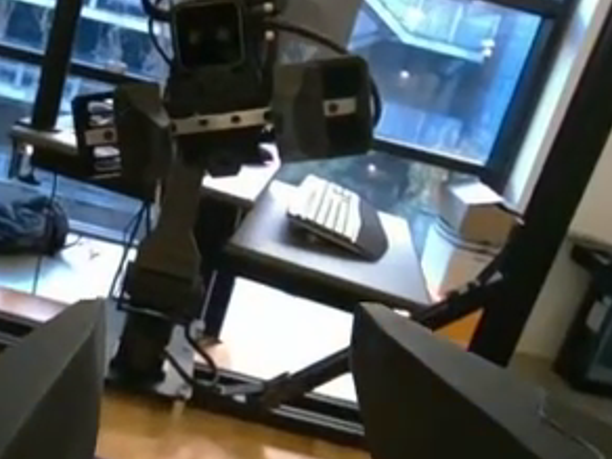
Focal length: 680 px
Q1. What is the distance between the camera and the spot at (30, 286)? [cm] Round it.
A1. about 266cm

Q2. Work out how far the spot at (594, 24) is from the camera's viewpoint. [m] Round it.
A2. about 3.25m

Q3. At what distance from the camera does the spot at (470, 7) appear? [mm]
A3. about 3481mm

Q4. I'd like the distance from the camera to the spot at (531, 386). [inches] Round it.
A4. about 3in

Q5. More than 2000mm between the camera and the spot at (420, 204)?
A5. yes

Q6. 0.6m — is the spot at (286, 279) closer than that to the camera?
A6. no

